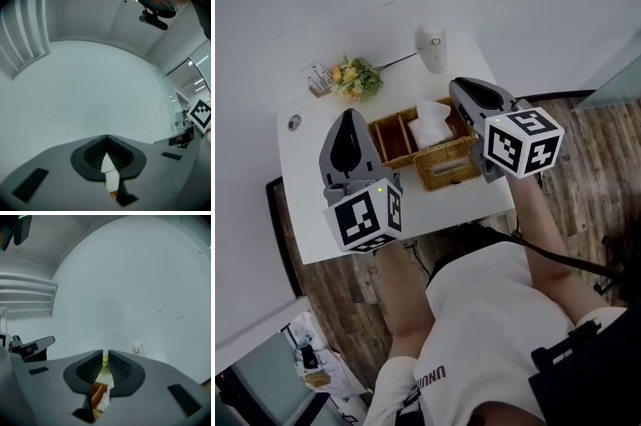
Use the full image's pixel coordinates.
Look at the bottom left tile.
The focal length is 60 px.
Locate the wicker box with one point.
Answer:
(97,392)

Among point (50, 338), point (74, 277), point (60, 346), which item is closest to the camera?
point (50, 338)

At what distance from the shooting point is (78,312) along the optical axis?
2.053ft

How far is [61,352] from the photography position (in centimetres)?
104.4

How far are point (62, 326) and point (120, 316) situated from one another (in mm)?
880

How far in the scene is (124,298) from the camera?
389mm

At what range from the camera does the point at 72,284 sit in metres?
0.652

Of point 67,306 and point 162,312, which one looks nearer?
point 162,312

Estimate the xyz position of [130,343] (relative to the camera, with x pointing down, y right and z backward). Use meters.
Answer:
(0.152, 0.168, -0.391)

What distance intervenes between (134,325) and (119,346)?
0.605 feet

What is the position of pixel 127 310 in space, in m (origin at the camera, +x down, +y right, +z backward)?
(-0.065, 0.143, -0.387)

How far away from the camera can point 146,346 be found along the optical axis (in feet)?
1.111

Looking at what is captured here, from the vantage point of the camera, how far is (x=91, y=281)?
50.4 cm

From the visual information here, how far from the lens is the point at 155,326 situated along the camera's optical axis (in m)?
0.308

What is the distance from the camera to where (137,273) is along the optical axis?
0.325m

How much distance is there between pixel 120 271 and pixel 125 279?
8.8 centimetres

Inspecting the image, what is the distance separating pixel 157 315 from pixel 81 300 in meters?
0.639

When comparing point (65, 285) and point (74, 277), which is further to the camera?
point (65, 285)
